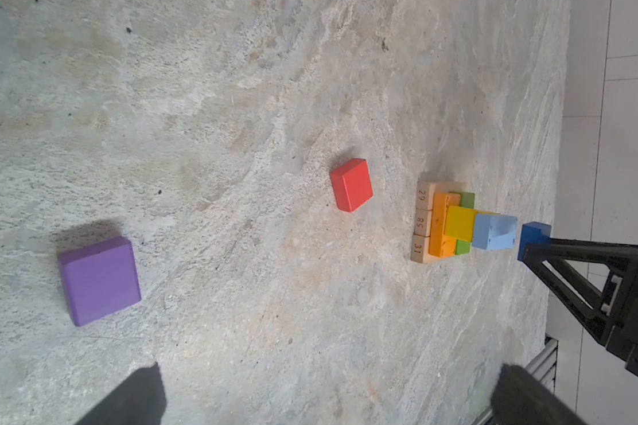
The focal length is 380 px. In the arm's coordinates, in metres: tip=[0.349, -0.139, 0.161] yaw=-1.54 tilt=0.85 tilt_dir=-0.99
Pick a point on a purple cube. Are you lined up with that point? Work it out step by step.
Purple cube: at (100, 281)
Where the gripper would land if it went straight down: (133, 264)
Offset right in the image ≈ -0.015 m
Offset up in the image ≈ -0.005 m
Image right, in the arm's axes = (cos(yaw), sin(yaw)) = (cos(-1.54), sin(-1.54)) = (0.031, -1.000)
Image up, in the arm's axes = (-sin(yaw), cos(yaw)) = (1.000, 0.031)
Move = offset right × image right + offset up × image up = -0.015 × (0.031, -1.000) + (-0.005) × (1.000, 0.031) = (-0.005, 0.015) m
Goal = tip + move = (0.349, -0.139) + (-0.005, 0.015) = (0.344, -0.124) m
Distance to move = √((-0.005)² + 0.015²) = 0.016 m
Lined up (within 0.02 m)? 0.016 < 0.02, so yes
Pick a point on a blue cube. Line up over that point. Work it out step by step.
Blue cube: at (534, 236)
Where the gripper would land if it went straight down: (133, 264)
Offset right in the image ≈ 0.288 m
Offset up in the image ≈ -0.020 m, ignoring height (the point only appears above the landing spot because of the viewpoint)
Image right, in the arm's axes = (cos(yaw), sin(yaw)) = (cos(-1.54), sin(-1.54)) = (0.031, -1.000)
Image up, in the arm's axes = (-sin(yaw), cos(yaw)) = (1.000, 0.031)
Move = offset right × image right + offset up × image up = 0.288 × (0.031, -1.000) + (-0.020) × (1.000, 0.031) = (-0.011, -0.289) m
Goal = tip + move = (0.349, -0.139) + (-0.011, -0.289) = (0.338, -0.428) m
Distance to move = √((-0.011)² + (-0.289)²) = 0.289 m
Lined up before the move (within 0.02 m)? 0.289 ≥ 0.02, so no
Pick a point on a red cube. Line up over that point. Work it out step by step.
Red cube: at (352, 185)
Where the gripper would land if it went straight down: (133, 264)
Offset right in the image ≈ 0.159 m
Offset up in the image ≈ 0.023 m
Image right, in the arm's axes = (cos(yaw), sin(yaw)) = (cos(-1.54), sin(-1.54)) = (0.031, -1.000)
Image up, in the arm's axes = (-sin(yaw), cos(yaw)) = (1.000, 0.031)
Move = offset right × image right + offset up × image up = 0.159 × (0.031, -1.000) + 0.023 × (1.000, 0.031) = (0.028, -0.158) m
Goal = tip + move = (0.349, -0.139) + (0.028, -0.158) = (0.377, -0.297) m
Distance to move = √(0.028² + (-0.158)²) = 0.160 m
Lined up before the move (within 0.02 m)? 0.160 ≥ 0.02, so no
